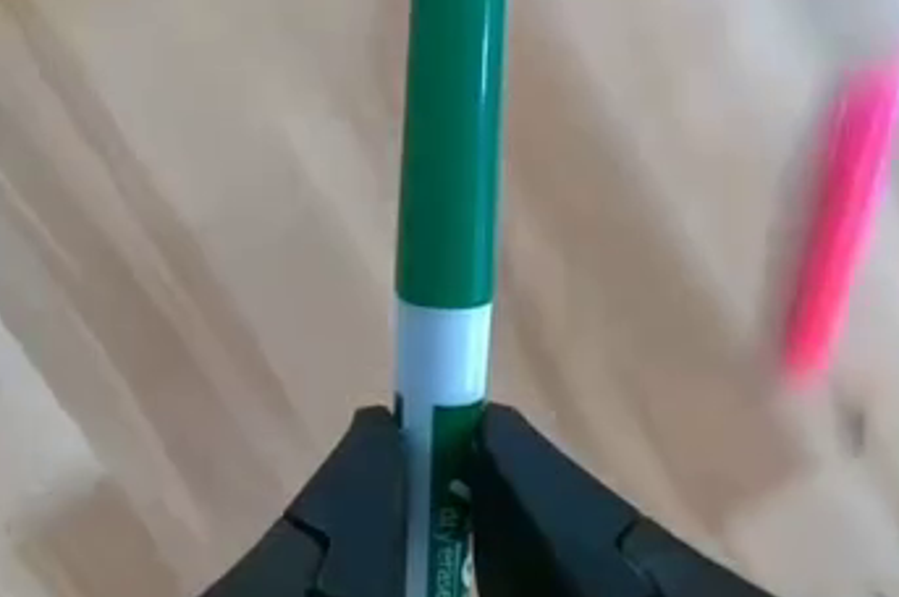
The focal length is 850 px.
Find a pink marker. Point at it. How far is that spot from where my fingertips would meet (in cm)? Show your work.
Where the fingertips would meet: at (440, 444), depth: about 10.9 cm
Pink marker: at (874, 98), depth: about 23.5 cm
Ahead = object depth - fingertip depth = 23.5 - 10.9 = 12.6 cm
Right of the fingertips: about 13.4 cm
Down from the fingertips: about -7.5 cm
Total distance = sqrt(ahead^2 + right^2 + down^2) = sqrt(12.6^2 + 13.4^2 + (-7.5)^2) = 19.9 cm
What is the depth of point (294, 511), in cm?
7.5
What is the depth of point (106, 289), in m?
0.22
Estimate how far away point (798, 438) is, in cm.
24.4
